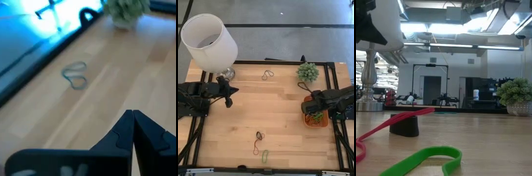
Please determine whether the spot at pixel x=85, y=70 is closer to the camera than the spot at pixel x=42, y=31. Return a boolean. true
Please determine whether the spot at pixel x=175, y=62 is closer to the camera than the spot at pixel x=12, y=33. Return a boolean. true
At what distance from the camera does the spot at pixel x=14, y=110 appear? Roughly is fine. Don't use digits. thirty-seven centimetres
Please report the distance between the lens and the spot at pixel x=89, y=97. Roughly is fine. Don't use digits. thirty-seven centimetres
What's the distance to the spot at pixel x=89, y=103 from the camera position? Roughly is fine. Don't use digits. thirty-six centimetres
